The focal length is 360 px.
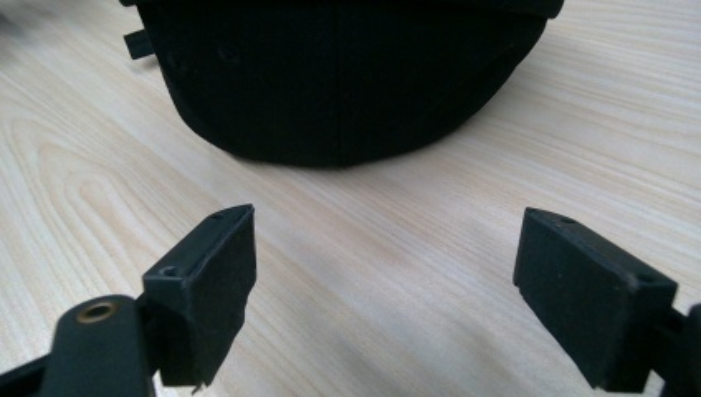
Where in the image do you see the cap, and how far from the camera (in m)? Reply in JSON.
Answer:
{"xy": [348, 75], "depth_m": 0.130}

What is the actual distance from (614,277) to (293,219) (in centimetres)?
11.7

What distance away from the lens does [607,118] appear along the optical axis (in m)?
0.175

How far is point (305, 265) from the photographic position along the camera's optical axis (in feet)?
0.466

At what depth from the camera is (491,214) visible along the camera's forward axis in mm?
148

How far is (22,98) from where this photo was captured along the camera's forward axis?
244 millimetres

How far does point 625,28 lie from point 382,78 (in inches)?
7.44

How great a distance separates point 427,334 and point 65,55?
33.2 centimetres

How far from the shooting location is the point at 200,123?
0.510 ft

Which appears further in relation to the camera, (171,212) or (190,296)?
(171,212)

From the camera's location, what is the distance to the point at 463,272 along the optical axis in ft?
0.440

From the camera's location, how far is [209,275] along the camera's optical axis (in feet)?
0.225

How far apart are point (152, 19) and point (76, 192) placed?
0.364 ft

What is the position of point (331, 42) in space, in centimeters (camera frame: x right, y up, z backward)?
(-0.6, 5.2, -12.0)

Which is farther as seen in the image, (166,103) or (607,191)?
(166,103)

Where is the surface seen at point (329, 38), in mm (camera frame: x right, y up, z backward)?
(-7, 53, -120)

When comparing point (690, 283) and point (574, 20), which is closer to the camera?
point (690, 283)

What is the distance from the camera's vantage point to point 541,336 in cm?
11.8
